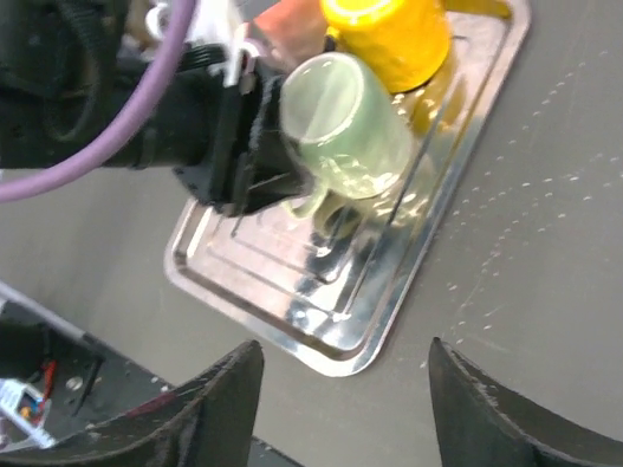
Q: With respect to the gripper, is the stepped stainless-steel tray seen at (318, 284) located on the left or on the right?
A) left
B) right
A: A
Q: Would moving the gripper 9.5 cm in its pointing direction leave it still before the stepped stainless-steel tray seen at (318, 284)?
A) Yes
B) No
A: A
